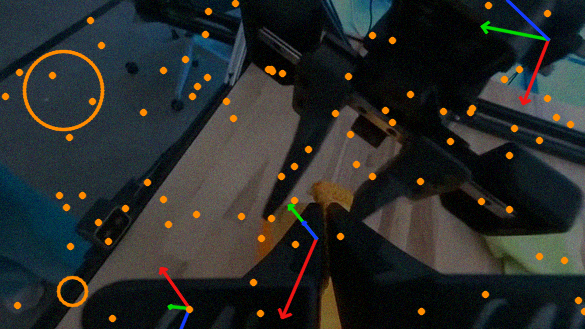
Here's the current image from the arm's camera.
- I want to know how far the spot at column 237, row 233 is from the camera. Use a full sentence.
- The spot at column 237, row 233 lies at roughly 39.6 cm from the camera.
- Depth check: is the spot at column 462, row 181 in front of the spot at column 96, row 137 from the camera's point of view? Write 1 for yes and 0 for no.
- 1
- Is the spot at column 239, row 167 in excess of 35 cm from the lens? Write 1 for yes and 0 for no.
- 1
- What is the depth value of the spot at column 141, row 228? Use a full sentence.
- The depth of the spot at column 141, row 228 is 38.2 cm.
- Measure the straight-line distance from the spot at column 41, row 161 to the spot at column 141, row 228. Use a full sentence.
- Measured in 3D, the distance from the spot at column 41, row 161 to the spot at column 141, row 228 is 127.2 cm.
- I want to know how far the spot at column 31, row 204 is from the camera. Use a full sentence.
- The spot at column 31, row 204 sits 57.3 cm from the camera.
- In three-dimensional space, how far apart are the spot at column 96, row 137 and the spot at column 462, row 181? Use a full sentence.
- The spot at column 462, row 181 lies at a distance from the spot at column 96, row 137 of about 160.0 cm.
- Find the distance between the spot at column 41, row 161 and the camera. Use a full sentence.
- The camera is separated from the spot at column 41, row 161 by 126.7 cm.
